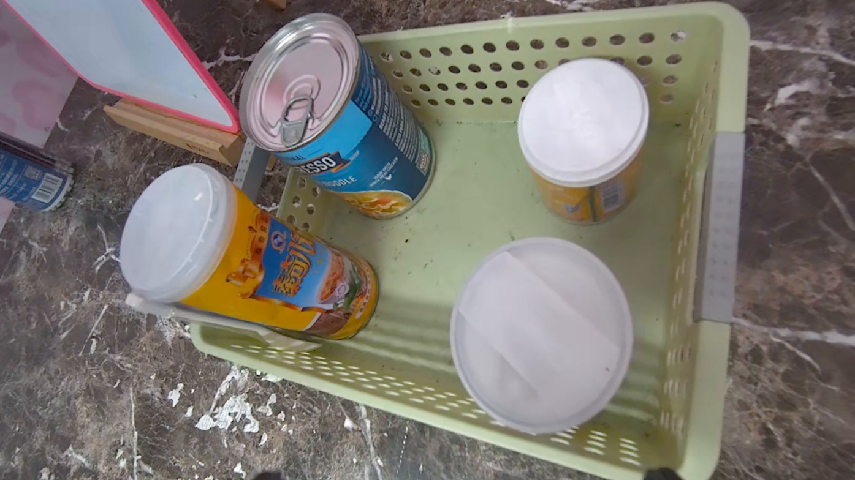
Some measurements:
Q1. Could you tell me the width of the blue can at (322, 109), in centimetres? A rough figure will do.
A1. 7 cm

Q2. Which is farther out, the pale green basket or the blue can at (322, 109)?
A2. the pale green basket

